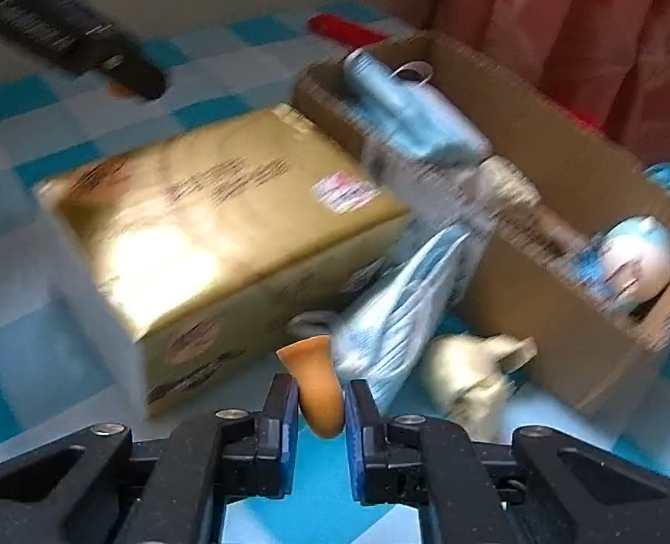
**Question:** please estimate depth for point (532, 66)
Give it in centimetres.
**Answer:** 52.9

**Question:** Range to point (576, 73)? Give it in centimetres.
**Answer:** 57.6

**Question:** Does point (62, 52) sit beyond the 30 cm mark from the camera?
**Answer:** No.

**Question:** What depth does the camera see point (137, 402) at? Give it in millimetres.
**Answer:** 202

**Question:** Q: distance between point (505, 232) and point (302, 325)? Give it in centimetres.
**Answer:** 9.4

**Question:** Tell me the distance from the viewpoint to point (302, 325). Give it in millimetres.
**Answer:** 239

